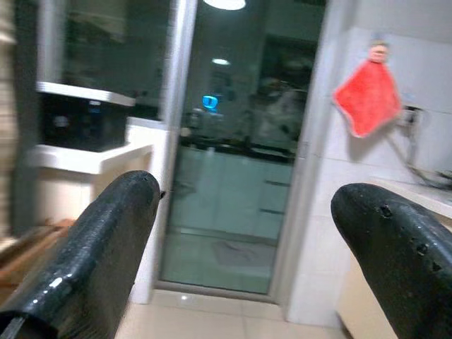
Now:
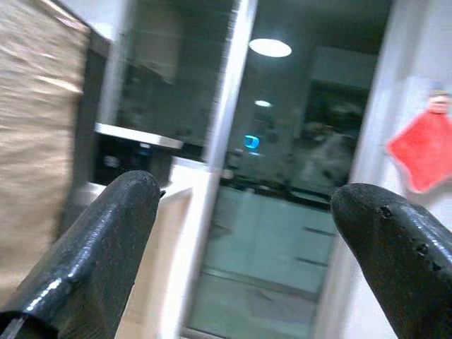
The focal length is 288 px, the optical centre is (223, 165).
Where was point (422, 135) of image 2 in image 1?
[363, 84]
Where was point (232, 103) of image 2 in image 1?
[186, 60]
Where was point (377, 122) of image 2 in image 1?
[325, 74]
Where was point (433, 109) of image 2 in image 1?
[373, 58]
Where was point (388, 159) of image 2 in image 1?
[335, 109]
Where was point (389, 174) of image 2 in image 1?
[335, 122]
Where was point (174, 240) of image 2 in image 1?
hidden
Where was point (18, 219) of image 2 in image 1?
out of view
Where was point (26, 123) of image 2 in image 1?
out of view
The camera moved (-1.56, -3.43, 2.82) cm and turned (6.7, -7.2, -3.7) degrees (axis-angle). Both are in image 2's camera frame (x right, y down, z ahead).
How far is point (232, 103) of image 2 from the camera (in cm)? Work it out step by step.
Match in image 1: (186, 60)
Lens distortion: small
Corrected for the turn = (186, 60) rotated by (-6.7, 7.2, 3.7) degrees = (229, 96)
Shift in y = 96 - 103 = -7 px, too small to triangulate
Depth: about 115.1 cm
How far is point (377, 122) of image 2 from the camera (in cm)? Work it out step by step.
Match in image 1: (325, 74)
Lens distortion: small
Corrected for the turn = (325, 74) rotated by (-6.7, 7.2, 3.7) degrees = (369, 114)
Shift in x = 369 - 377 = -8 px, too small to triangulate
Depth: about 98.1 cm
